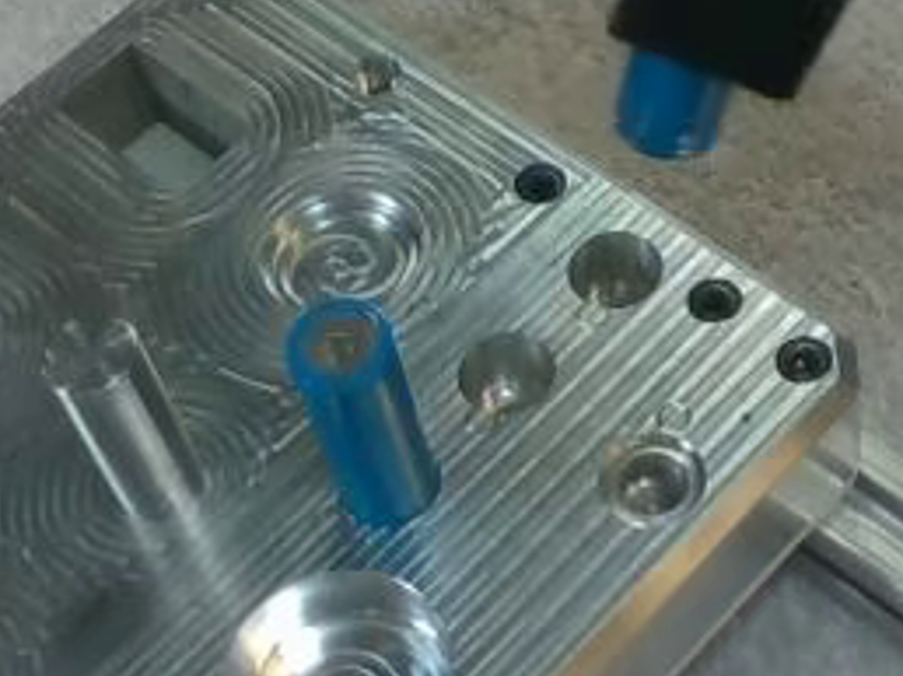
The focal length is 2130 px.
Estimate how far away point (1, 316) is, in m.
0.422
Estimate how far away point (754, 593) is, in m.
0.435
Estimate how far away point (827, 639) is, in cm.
42.8
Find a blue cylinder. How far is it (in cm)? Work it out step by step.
Position in the image: (341, 348)
Opposite edges: (314, 428), (410, 396)
Size in the image = sqrt((410 - 314)^2 + (428 - 396)^2) = 101 px
True size: about 1.7 cm
Distance from the camera = focal length * true size / size in the image = 2130 * 1.7 / 101 = 35.9 cm
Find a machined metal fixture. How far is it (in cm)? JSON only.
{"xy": [215, 502], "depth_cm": 39.2}
